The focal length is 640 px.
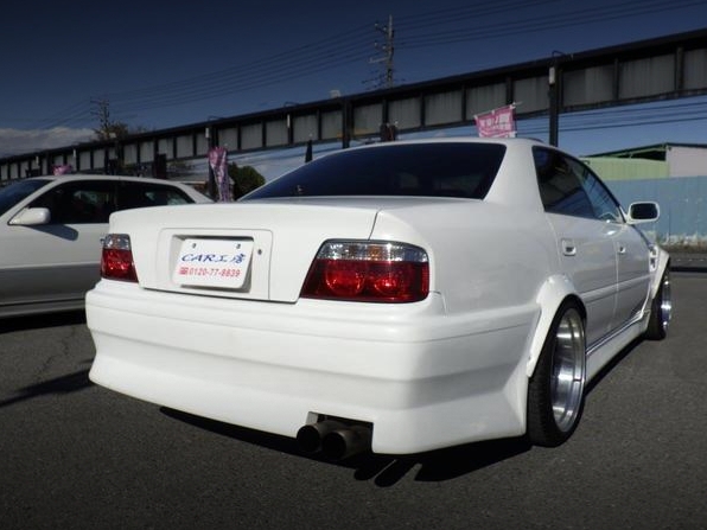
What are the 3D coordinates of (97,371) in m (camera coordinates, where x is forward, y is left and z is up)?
(2.80, 1.12, -0.47)

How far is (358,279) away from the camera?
2.12 metres

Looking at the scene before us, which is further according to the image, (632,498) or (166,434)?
(166,434)

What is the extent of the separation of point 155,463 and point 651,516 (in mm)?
1909

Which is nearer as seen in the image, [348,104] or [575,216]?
[575,216]

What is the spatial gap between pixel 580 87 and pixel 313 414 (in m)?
18.0

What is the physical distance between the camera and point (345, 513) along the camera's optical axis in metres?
2.21

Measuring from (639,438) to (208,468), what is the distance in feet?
6.45

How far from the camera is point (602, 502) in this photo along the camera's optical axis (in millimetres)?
2298

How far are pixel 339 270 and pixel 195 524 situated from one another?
97 cm

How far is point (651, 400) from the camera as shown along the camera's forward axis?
3.59m

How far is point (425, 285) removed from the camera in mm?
2100

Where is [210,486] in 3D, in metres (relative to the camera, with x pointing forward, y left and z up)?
(2.44, 0.55, -0.85)

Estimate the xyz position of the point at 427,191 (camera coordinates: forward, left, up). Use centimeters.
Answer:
(285, -33, 33)

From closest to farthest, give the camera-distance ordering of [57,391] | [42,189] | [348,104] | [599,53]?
[57,391]
[42,189]
[599,53]
[348,104]

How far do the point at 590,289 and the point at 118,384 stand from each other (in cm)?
228

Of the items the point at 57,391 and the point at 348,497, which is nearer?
the point at 348,497

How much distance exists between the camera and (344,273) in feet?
7.02

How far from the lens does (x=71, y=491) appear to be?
2.39 metres

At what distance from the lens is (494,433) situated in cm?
232

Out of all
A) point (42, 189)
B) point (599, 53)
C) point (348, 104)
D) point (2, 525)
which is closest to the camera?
point (2, 525)

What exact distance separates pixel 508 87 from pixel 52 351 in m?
17.4

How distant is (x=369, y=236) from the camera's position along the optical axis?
2.13 m
